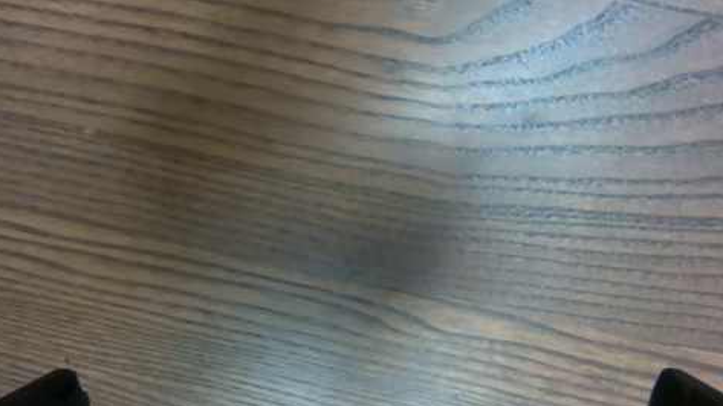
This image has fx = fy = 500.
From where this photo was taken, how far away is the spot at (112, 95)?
I'd estimate 7.4 inches.
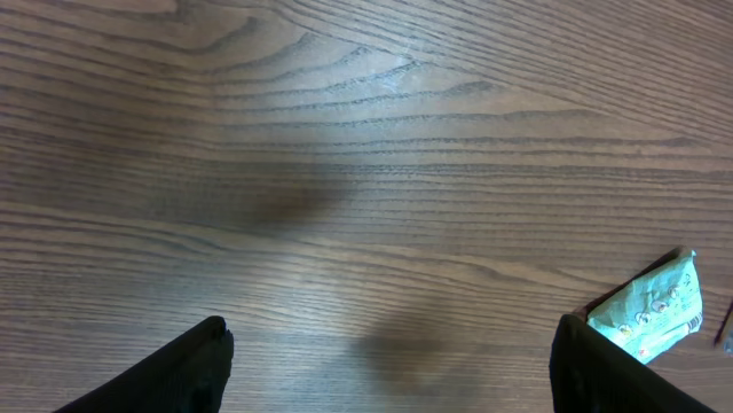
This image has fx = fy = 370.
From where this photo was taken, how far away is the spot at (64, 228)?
I'd estimate 8.1 inches.
